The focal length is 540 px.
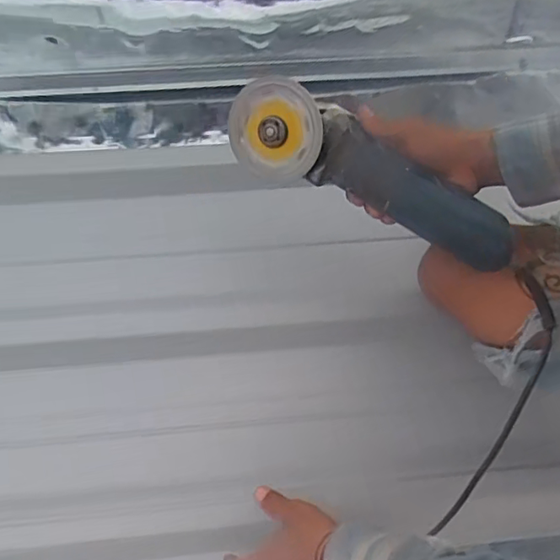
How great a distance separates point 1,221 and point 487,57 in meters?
0.777

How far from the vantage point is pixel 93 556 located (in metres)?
0.582

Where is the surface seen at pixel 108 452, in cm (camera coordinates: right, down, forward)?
(-19.2, 19.3, 60.9)

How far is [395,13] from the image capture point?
0.791 m

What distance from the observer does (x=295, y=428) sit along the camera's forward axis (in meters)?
0.634

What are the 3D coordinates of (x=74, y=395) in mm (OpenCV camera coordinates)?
(-237, 134, 629)

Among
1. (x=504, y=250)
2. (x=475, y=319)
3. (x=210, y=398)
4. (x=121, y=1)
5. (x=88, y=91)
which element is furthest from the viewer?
(x=88, y=91)

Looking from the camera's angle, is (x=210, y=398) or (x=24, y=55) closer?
(x=210, y=398)

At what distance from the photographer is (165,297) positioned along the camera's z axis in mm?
663

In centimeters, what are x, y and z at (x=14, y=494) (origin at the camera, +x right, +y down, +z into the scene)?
(-28.5, 23.0, 58.5)

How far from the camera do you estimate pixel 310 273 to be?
0.688 meters

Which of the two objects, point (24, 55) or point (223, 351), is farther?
point (24, 55)

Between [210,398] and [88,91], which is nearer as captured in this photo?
[210,398]

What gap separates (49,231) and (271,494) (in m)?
0.420

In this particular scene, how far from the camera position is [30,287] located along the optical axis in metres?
0.665

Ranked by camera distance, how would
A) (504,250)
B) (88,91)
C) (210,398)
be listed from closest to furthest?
(504,250) → (210,398) → (88,91)

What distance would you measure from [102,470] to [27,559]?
11.5 centimetres

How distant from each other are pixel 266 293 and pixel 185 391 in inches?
5.97

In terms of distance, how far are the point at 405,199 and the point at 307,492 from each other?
0.338 m

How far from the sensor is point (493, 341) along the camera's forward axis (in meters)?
0.564

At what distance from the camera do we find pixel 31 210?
2.278 feet

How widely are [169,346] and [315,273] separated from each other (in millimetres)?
200

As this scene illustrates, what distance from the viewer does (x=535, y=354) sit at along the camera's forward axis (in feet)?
1.663
